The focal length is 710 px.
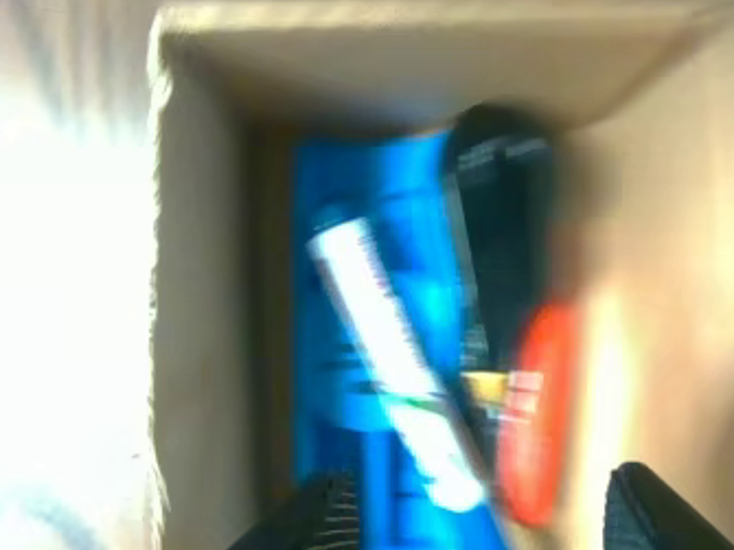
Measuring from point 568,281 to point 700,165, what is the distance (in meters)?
0.075

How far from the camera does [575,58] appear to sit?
0.188 m

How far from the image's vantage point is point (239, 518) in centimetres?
21.9

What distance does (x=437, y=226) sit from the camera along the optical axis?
0.778 ft

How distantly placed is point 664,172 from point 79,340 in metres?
0.205

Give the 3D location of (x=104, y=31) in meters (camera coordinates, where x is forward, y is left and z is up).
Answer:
(0.271, 0.094, 0.088)

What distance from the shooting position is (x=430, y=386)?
0.712 ft

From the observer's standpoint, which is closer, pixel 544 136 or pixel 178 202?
pixel 178 202

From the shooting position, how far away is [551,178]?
0.225 meters

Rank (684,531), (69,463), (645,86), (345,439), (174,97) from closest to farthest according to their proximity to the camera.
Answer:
(684,531)
(174,97)
(645,86)
(345,439)
(69,463)

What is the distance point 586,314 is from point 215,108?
0.473ft

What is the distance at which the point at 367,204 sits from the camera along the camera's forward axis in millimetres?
246

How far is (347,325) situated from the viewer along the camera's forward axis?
23.1 centimetres

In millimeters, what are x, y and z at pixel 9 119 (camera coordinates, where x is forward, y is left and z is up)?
(271, 125, 55)

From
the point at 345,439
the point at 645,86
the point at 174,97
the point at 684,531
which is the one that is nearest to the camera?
the point at 684,531

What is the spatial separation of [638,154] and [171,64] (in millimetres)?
145

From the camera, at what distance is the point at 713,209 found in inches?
6.91

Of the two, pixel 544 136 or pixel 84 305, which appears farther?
pixel 84 305

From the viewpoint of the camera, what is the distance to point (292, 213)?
0.810ft

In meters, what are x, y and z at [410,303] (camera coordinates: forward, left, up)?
(0.230, -0.015, -0.009)

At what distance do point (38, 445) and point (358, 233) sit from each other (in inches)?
5.47

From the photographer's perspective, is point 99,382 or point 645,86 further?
point 99,382

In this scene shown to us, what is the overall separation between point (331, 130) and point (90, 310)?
0.345 ft
